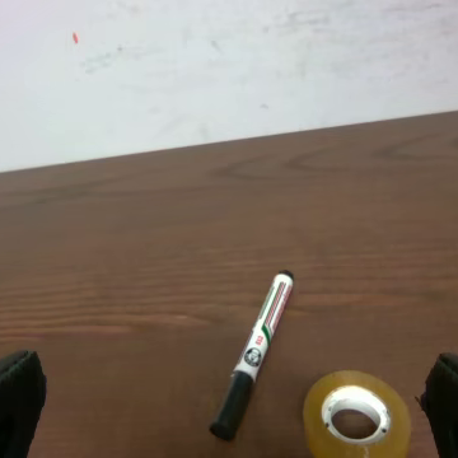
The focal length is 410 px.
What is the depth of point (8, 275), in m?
0.408
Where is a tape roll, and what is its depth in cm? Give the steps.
Pixel: (347, 389)
Endpoints: (303, 414), (409, 414)
Size in the image = 409 − 303 = 106 px
Actual size ≈ 5.5 cm
Distance from the camera = focal length × actual size ÷ size in the image = 410 × 5.5 ÷ 106 = 21.3 cm
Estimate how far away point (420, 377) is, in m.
0.254
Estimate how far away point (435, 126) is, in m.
0.546
